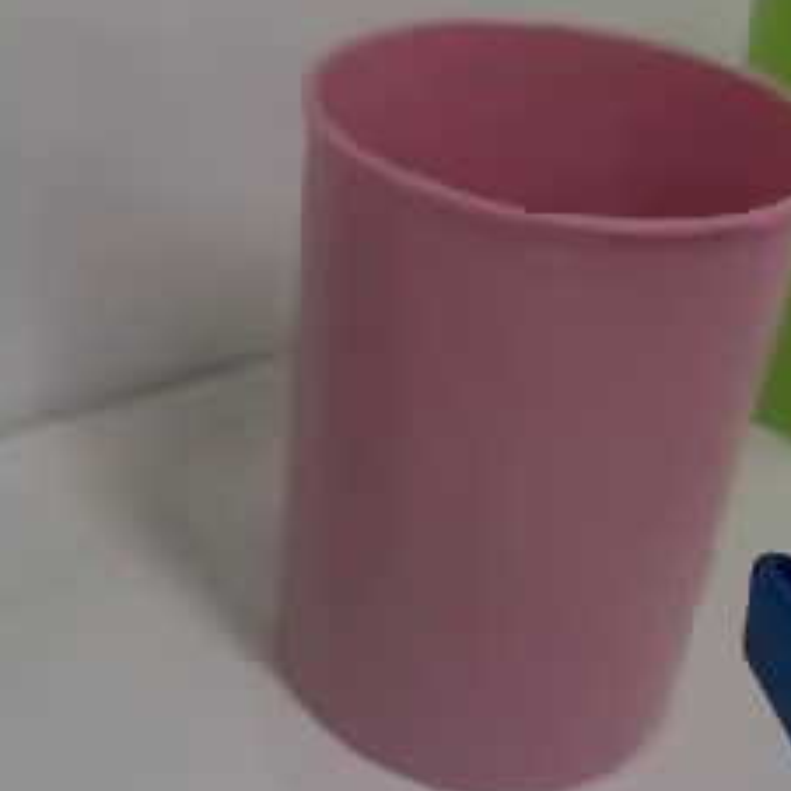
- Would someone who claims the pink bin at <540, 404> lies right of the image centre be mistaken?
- no
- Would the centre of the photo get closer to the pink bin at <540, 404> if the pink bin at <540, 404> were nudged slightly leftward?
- yes
